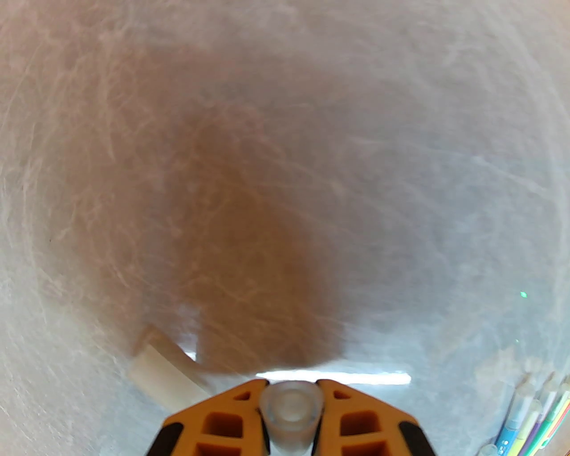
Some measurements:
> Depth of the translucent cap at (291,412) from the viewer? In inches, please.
2.7 inches.
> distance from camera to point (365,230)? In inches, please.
3.7 inches.
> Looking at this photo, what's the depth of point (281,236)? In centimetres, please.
9.2 centimetres.
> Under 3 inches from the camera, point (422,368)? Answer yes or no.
No.
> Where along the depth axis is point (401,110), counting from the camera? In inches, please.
3.4 inches.
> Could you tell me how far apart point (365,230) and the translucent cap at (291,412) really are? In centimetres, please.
5.9 centimetres.
